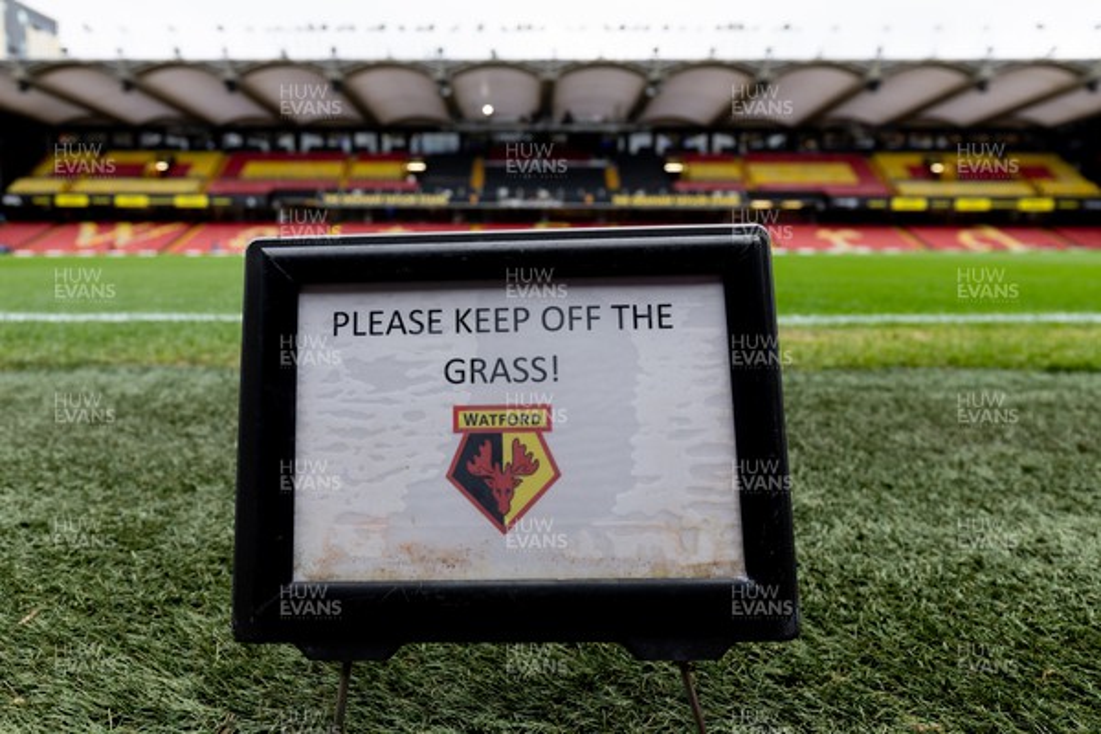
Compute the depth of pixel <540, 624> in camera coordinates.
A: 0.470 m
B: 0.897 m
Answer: A
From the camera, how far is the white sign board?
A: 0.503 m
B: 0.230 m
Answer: A
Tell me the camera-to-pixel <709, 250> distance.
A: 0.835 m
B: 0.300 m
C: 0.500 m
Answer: C
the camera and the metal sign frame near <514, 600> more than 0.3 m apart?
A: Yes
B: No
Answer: A
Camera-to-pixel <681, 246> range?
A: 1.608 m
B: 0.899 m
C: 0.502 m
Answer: C
